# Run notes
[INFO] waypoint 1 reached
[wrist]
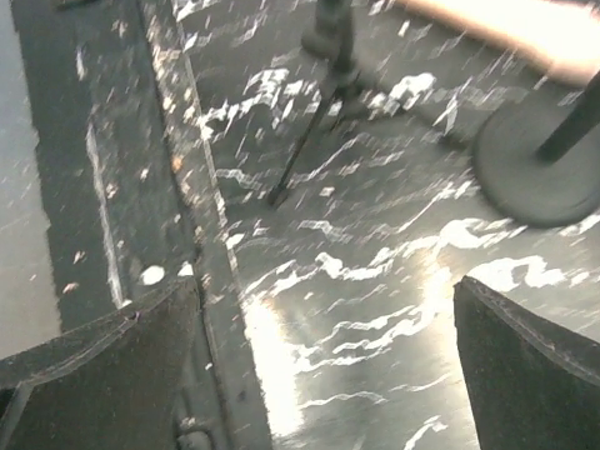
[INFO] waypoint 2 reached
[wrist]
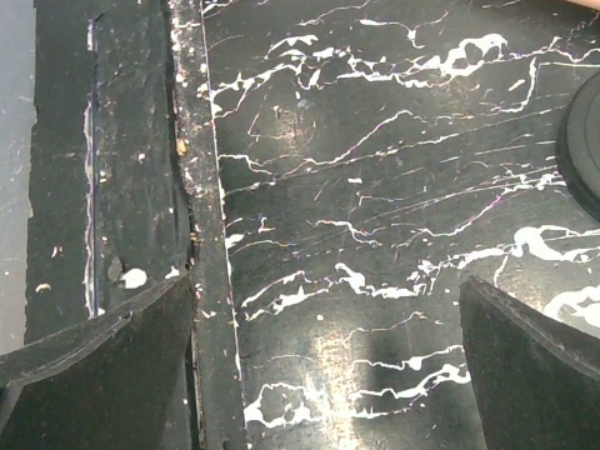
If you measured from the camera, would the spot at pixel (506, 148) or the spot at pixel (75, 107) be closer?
The spot at pixel (506, 148)
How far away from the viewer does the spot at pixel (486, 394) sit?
12.1 cm
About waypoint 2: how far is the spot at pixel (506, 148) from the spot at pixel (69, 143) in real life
31.7 cm
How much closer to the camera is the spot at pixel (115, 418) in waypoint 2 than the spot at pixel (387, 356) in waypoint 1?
27.3 cm
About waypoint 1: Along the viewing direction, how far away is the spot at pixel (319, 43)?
28.9 cm
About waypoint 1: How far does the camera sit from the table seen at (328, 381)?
37.3 cm
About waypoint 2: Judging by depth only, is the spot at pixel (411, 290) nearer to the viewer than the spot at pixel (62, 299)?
Yes
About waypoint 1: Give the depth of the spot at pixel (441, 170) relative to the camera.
39.4 cm
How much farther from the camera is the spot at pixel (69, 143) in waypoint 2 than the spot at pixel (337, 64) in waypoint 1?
8.0 cm
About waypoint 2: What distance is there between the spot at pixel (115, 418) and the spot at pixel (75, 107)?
35.5 cm
